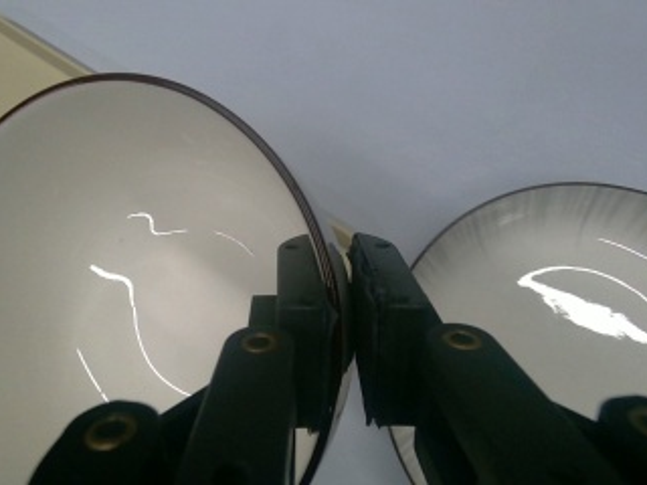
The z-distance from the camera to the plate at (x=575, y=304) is 225 mm.
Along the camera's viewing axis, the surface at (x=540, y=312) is 228 mm out.
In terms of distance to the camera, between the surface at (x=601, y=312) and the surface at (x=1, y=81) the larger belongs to the surface at (x=1, y=81).
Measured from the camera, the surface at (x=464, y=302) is 231 mm away.
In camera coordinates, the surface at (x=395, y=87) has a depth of 274 mm.
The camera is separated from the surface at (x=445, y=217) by 252 mm.
